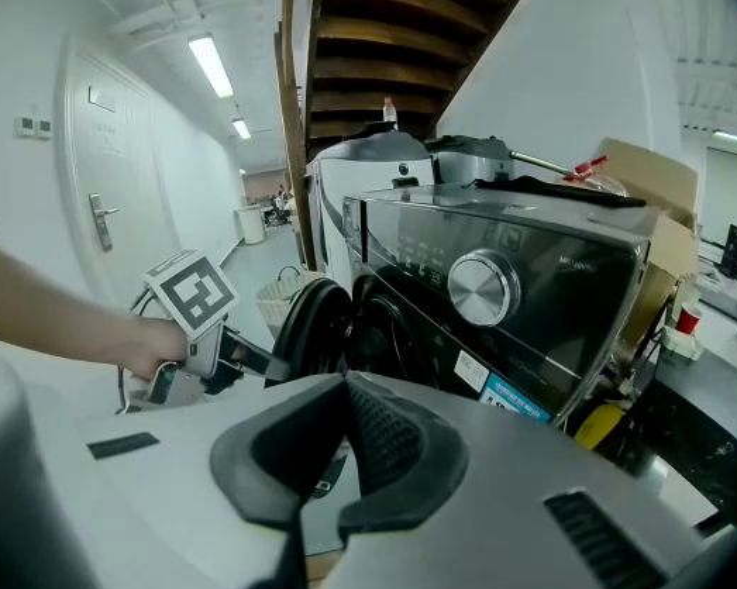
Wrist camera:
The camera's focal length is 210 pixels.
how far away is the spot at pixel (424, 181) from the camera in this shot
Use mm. Roughly 880 mm.
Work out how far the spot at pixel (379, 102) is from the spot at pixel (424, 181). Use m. Roughly 1.06 m.
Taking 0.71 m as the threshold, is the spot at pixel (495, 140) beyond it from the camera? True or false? True.
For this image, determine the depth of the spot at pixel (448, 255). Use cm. Roughly 21 cm.
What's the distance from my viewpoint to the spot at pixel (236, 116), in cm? Roughly 256 cm.
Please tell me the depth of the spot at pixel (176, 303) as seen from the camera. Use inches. Roughly 6 in.
